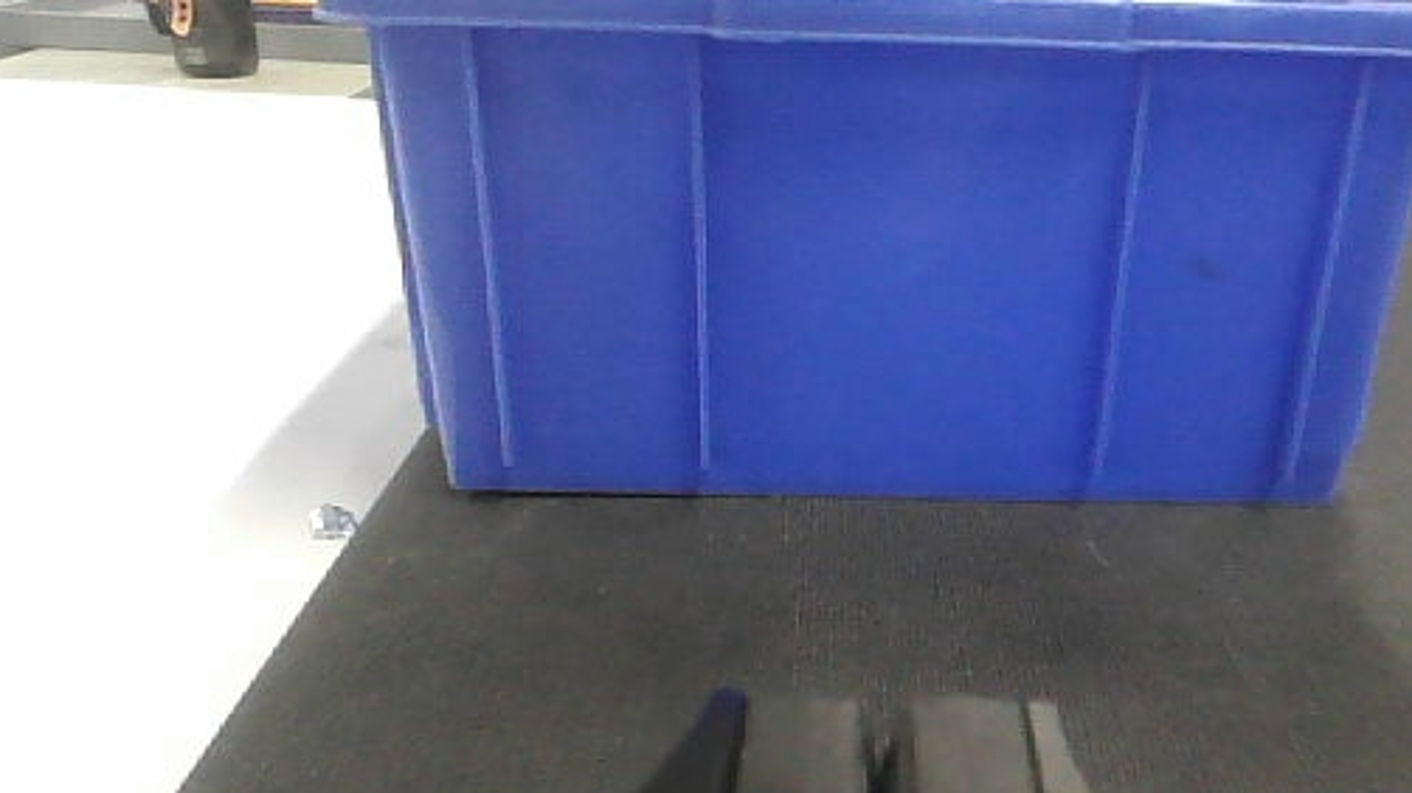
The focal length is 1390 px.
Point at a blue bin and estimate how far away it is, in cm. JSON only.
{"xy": [791, 198], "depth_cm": 43.3}
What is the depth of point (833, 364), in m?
0.461
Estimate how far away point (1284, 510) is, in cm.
49.3
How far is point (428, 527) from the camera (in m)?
0.457
